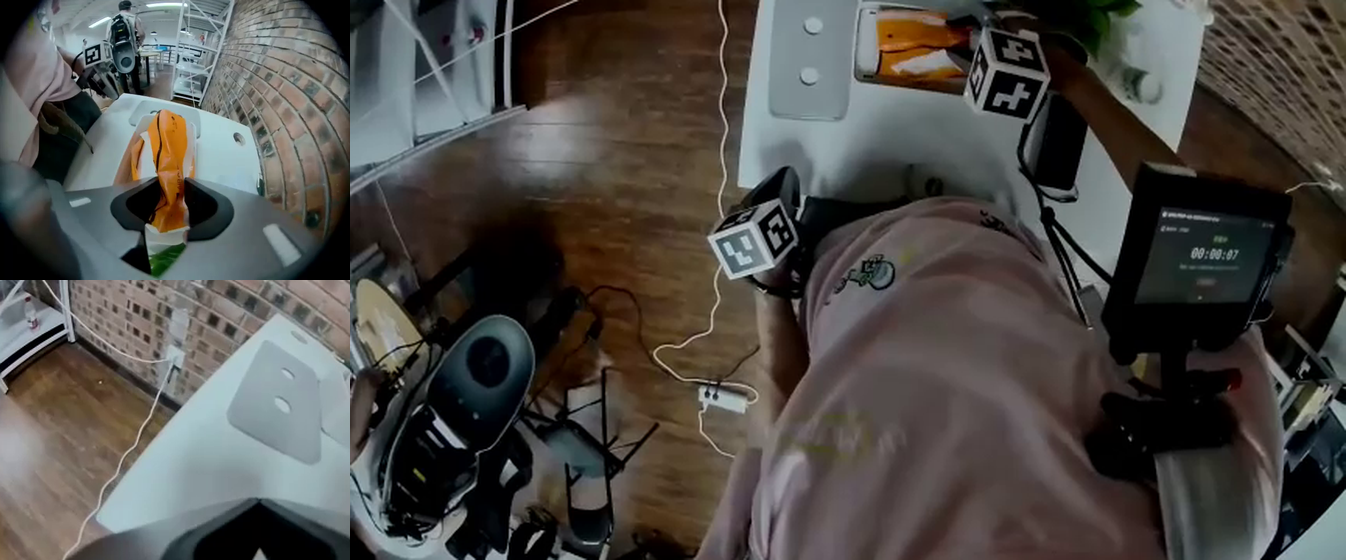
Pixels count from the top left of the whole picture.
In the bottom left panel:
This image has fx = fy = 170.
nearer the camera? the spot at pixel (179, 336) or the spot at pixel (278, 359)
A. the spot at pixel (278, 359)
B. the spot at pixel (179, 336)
A
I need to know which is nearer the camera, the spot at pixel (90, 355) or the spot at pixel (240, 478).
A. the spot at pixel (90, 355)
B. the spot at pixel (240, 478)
B
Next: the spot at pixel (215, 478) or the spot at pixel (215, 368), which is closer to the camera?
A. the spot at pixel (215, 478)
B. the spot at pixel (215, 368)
A
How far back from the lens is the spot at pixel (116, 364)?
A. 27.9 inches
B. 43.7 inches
B
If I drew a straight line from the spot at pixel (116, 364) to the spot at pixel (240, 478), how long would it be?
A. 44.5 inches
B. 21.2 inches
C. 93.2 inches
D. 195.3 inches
A
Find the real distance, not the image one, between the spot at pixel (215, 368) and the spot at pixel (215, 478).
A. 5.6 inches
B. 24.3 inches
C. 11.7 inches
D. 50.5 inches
B
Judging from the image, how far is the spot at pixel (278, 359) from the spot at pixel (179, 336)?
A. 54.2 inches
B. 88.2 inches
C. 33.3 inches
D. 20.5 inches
D
